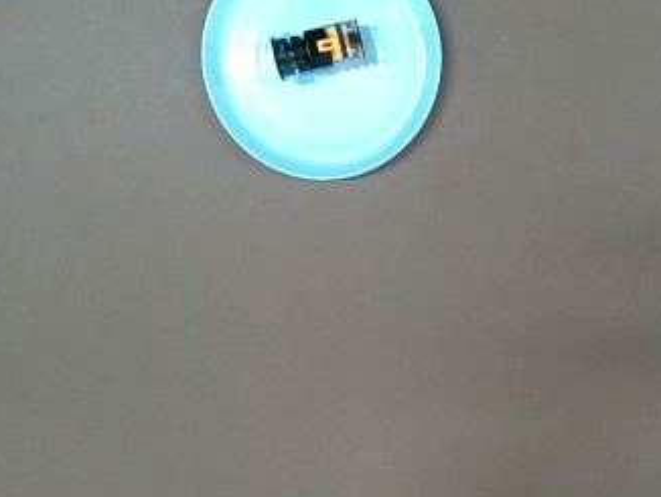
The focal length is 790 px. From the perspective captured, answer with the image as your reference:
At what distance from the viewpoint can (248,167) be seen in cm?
65.4

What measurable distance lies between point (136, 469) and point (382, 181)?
33.2cm

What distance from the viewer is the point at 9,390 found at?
2.365 ft

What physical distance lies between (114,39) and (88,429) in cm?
32.9

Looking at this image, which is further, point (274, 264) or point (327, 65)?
point (274, 264)

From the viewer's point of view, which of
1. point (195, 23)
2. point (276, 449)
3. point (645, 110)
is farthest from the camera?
point (276, 449)

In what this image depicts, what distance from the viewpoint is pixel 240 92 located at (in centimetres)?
63.6

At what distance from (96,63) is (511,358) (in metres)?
0.411

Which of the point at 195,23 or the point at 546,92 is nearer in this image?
the point at 546,92

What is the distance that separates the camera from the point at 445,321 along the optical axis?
25.38 inches

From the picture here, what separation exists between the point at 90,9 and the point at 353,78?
0.216 m

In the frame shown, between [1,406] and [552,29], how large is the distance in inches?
22.17

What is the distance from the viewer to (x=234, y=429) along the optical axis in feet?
2.268

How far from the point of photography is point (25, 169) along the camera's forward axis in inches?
27.02

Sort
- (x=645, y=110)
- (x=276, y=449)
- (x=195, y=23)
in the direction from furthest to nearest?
(x=276, y=449)
(x=195, y=23)
(x=645, y=110)

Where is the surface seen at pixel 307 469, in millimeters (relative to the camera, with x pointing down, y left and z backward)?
(191, 19, -686)

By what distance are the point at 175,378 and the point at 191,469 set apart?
0.083 metres

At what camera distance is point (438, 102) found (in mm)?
619

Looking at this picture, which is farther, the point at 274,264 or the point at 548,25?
the point at 274,264

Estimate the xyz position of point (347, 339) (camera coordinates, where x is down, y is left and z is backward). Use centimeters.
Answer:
(7.6, -1.6, -66.1)

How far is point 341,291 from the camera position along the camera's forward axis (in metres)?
0.656

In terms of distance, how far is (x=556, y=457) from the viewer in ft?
2.119

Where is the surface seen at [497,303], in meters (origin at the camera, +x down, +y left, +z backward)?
(0.045, -0.138, -0.634)
